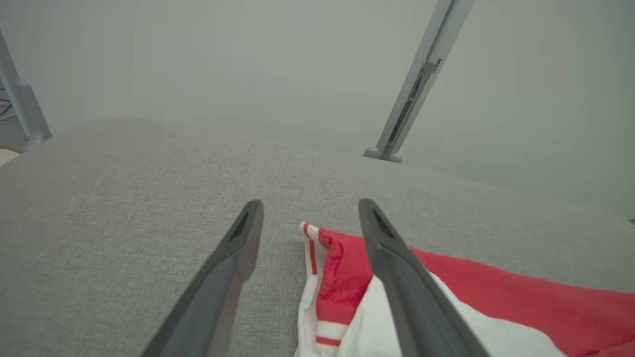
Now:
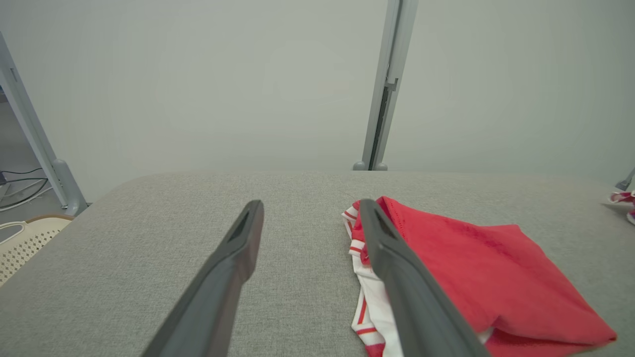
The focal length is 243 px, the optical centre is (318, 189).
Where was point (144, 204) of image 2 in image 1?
[103, 158]
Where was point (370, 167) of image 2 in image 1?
[383, 156]
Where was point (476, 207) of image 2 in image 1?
[527, 235]
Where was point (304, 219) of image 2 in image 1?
[321, 218]
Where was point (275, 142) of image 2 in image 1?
[283, 106]
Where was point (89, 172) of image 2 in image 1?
[58, 101]
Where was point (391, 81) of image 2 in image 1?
[432, 61]
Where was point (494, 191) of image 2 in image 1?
[539, 215]
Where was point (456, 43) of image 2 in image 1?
[517, 31]
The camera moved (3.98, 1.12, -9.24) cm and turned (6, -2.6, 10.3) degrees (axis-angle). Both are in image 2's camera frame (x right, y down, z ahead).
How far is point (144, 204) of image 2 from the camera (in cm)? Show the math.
Same point in image 1: (103, 158)
Lens distortion: too large to triangulate
Depth ≈ 35.7 cm
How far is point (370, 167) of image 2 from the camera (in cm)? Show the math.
Same point in image 1: (383, 156)
Lens distortion: small
Without the rotation = (383, 156) rotated by (-6, 2.6, -10.3) degrees = (389, 169)
Shift in x = 389 − 370 = 19 px
Pixels from centre = 389 − 318 = 71 px
Depth = (focal length × move right − pixels from centre × move ahead) / shift = (243 × 3.98 − 71 × (-9.24)) / 19 = (967.14 − (-656.04)) / 19 = 1623.18 / 19 = 85.4 cm
